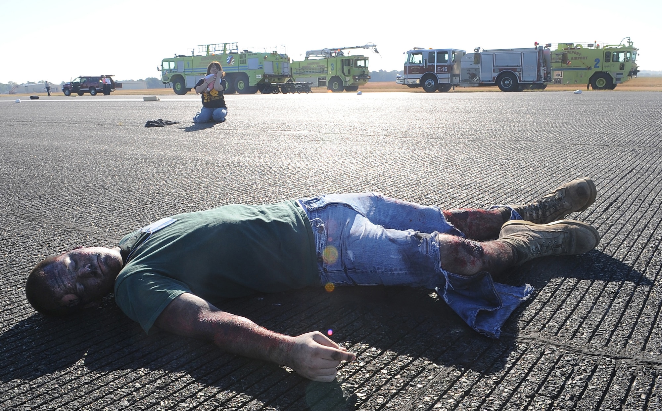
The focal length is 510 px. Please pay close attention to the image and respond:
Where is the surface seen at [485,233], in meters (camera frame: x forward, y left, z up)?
(2.69, -0.81, -0.15)

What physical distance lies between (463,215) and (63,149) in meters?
5.89

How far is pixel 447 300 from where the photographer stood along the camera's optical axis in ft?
6.57

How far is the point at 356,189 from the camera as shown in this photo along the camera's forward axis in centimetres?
397

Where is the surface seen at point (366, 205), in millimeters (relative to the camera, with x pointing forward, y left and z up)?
(2342, -162, 2)

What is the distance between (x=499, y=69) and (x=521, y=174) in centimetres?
2235

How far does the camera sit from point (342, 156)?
5523 millimetres

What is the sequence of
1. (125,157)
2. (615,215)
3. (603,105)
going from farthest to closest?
(603,105) → (125,157) → (615,215)

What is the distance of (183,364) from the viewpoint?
1778 mm

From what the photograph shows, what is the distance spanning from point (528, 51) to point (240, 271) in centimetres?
2506

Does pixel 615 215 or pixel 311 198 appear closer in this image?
pixel 311 198

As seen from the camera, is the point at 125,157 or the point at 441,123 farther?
the point at 441,123

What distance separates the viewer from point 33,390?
5.45 feet

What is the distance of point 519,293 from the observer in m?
2.10

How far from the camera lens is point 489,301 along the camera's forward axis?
1.99m

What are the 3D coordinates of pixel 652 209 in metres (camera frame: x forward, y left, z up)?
(3.21, -2.02, -0.02)

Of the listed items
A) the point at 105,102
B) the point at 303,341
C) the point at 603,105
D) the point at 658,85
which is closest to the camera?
the point at 303,341

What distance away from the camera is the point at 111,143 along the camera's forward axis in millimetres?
7113

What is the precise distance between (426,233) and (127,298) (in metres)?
1.22

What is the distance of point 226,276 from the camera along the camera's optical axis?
2018 mm

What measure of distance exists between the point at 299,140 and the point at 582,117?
5259 millimetres

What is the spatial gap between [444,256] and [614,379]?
69cm

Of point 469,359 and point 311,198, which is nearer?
point 469,359
